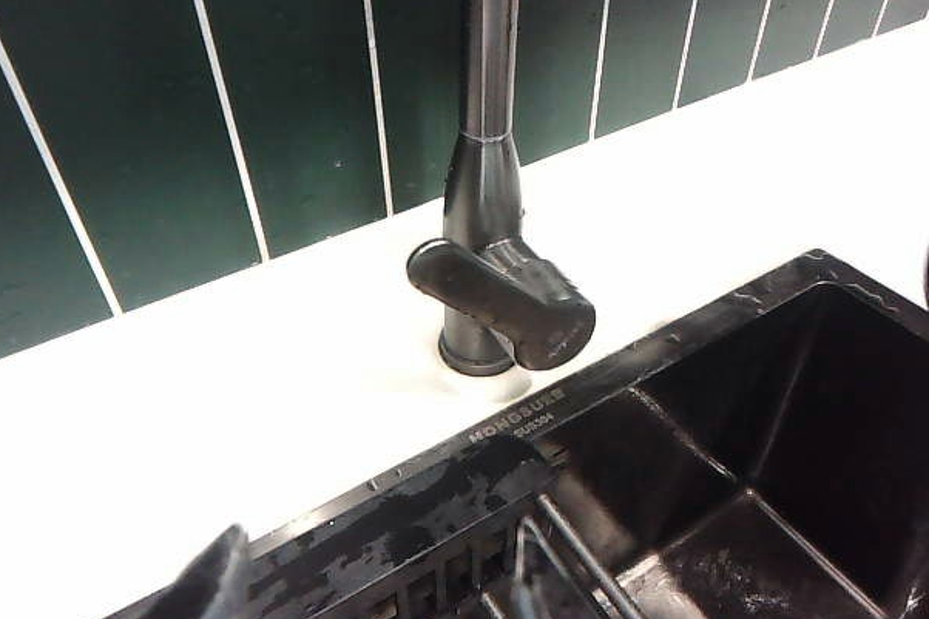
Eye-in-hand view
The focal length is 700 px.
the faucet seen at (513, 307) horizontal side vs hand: Right.
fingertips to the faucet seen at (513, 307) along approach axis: 176 mm.
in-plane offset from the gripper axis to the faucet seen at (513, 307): Right by 34 mm; down by 72 mm.
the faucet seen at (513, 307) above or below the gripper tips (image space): Above.
